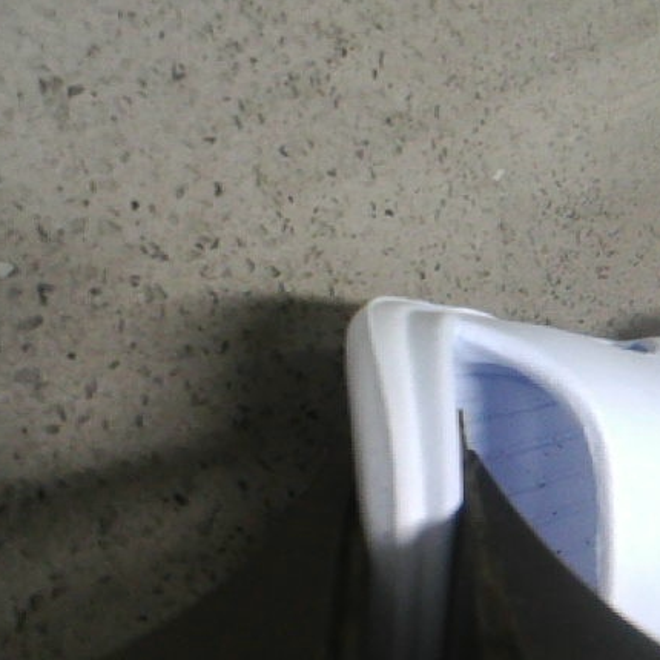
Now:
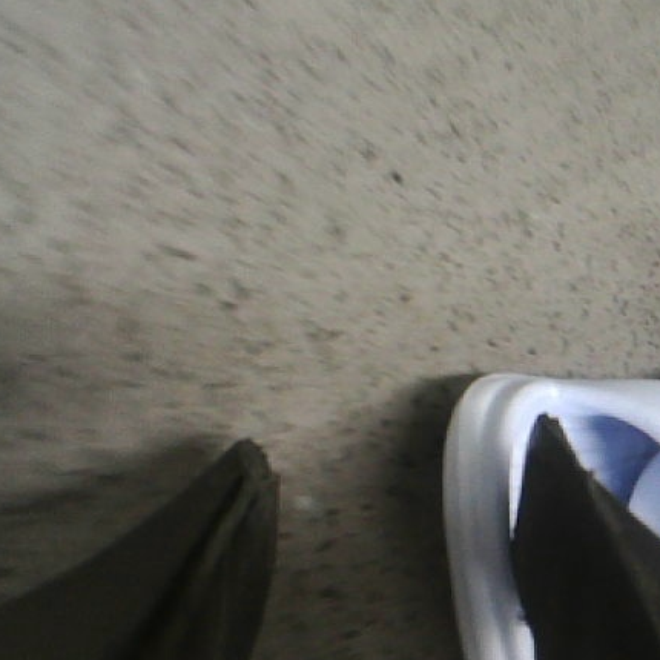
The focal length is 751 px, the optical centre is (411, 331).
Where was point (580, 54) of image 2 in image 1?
out of view
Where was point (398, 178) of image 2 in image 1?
out of view
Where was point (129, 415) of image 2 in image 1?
out of view
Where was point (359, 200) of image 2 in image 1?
out of view
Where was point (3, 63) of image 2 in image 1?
out of view
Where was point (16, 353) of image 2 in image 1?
out of view
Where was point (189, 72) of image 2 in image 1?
out of view
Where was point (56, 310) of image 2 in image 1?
out of view
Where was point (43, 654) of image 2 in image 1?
on the gripper
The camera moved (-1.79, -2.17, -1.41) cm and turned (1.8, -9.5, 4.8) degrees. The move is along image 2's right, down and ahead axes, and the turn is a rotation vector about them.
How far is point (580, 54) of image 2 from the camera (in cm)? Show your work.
In image 1: out of view, so can't triangulate
Depth by eye: about 24.7 cm
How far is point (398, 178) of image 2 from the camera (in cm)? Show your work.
In image 1: out of view, so can't triangulate
Depth by eye: about 18.2 cm
